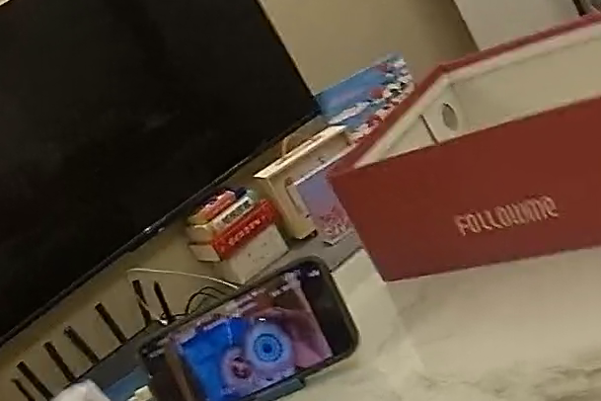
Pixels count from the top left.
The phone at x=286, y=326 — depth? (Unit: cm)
54.2 centimeters.
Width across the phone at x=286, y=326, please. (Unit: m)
0.074 meters.
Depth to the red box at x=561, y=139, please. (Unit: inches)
17.5 inches.
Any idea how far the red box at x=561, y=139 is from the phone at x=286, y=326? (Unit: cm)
23.6 centimeters.
